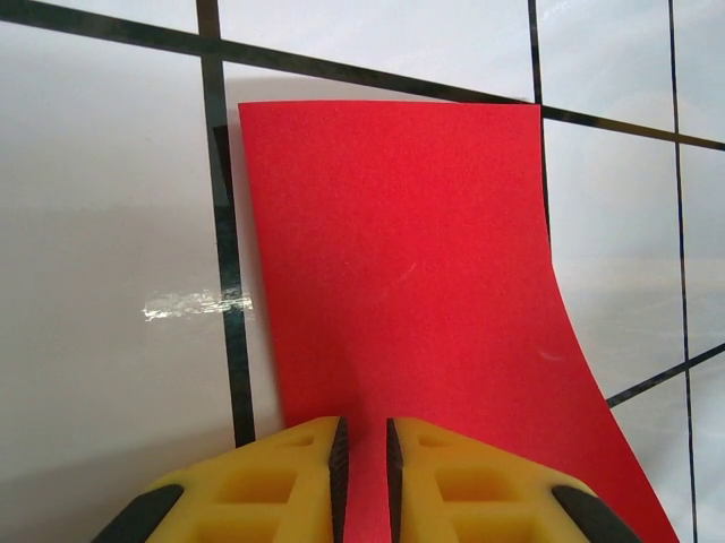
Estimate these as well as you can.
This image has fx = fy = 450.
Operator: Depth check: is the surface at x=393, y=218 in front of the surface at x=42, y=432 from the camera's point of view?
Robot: no
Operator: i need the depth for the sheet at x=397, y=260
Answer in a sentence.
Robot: Seen from the camera, the sheet at x=397, y=260 lies at a depth of 10.5 cm.
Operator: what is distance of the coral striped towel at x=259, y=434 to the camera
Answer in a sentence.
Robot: The camera can't see the coral striped towel from here.
